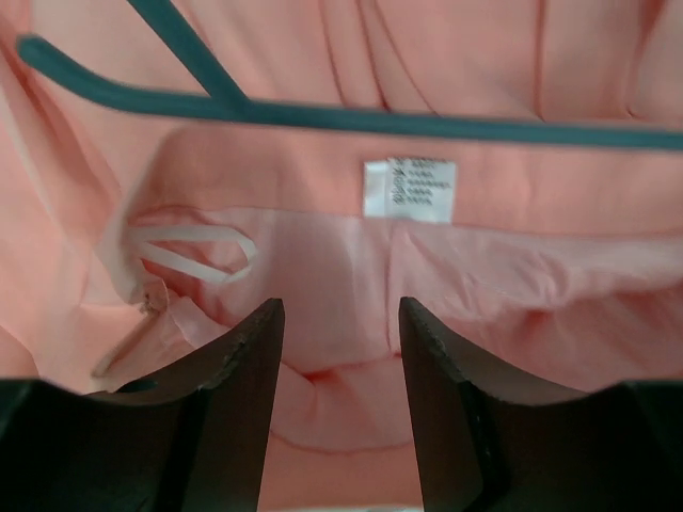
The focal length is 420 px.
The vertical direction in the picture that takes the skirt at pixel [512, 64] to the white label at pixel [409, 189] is down.
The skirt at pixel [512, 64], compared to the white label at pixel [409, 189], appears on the right side in the image.
